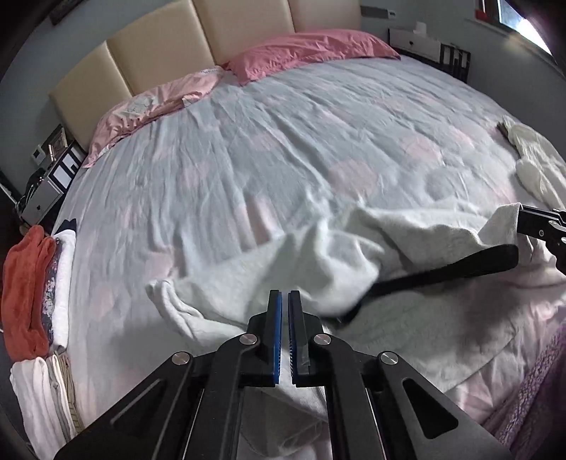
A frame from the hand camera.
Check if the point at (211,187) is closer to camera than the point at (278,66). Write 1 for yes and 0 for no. 1
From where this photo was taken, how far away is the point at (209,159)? 376 millimetres
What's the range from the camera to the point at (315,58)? 634 millimetres
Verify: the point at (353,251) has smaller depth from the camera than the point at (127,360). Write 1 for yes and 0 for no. 1
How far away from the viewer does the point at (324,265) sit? 152 millimetres
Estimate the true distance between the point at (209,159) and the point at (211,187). 87 millimetres
